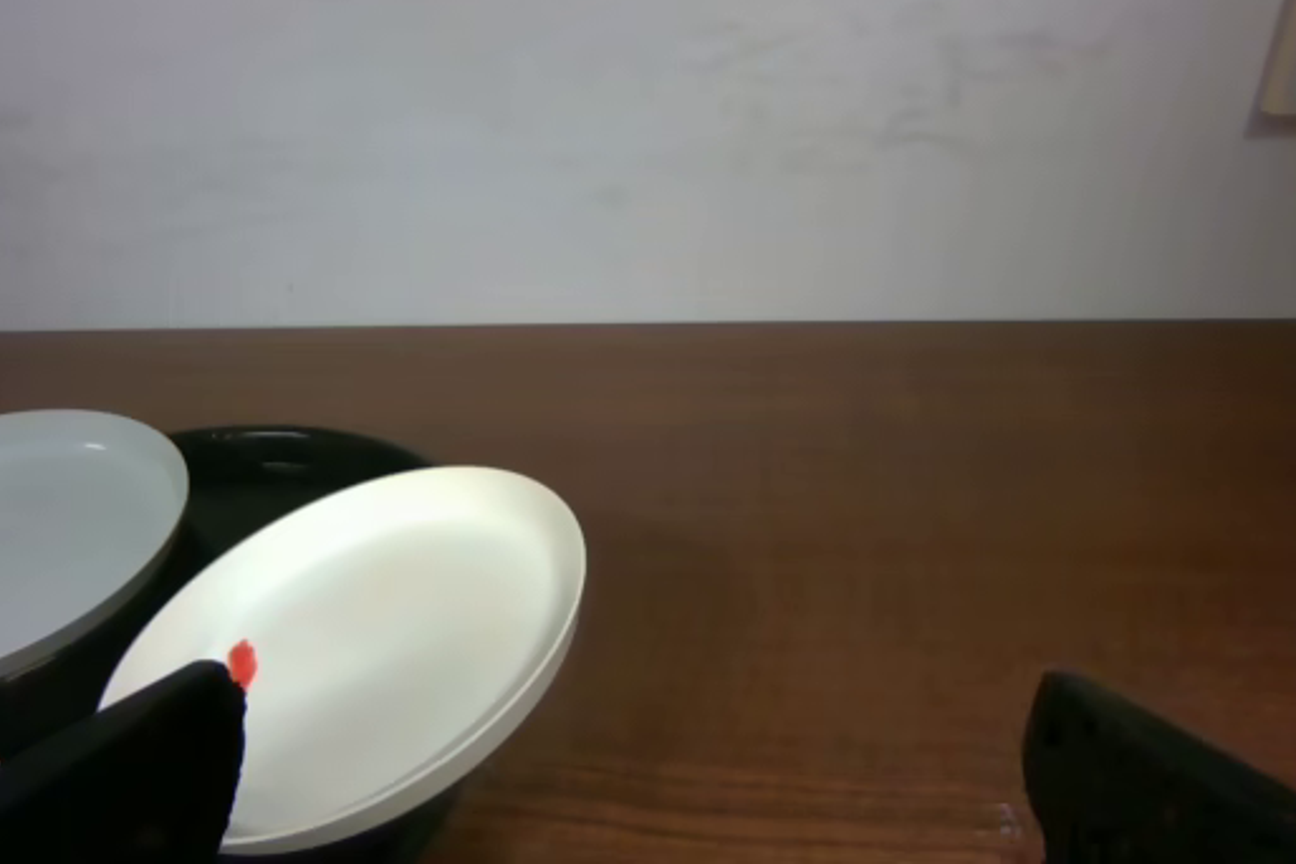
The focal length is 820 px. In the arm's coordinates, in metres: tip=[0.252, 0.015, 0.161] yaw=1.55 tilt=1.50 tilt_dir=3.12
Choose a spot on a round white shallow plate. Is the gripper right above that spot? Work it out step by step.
Round white shallow plate: at (397, 597)
Where the gripper would land: below the picture
Error right in the picture ≈ -0.111 m
Error up in the picture ≈ 0.207 m
Picture right, in the arm's axes = (cos(yaw), sin(yaw)) = (cos(1.55), sin(1.55)) = (0.021, 1.000)
Picture up, in the arm's axes = (-sin(yaw), cos(yaw)) = (-1.000, 0.021)
Move = error right × picture right + error up × picture up = -0.111 × (0.021, 1.000) + 0.207 × (-1.000, 0.021) = (-0.209, -0.107) m
Goal = tip + move = (0.252, 0.015) + (-0.209, -0.107) = (0.043, -0.092) m
Length of the move = √((-0.209)² + (-0.107)²) = 0.235 m
Lined up (within 0.02 m)? 0.235 ≥ 0.02, so no
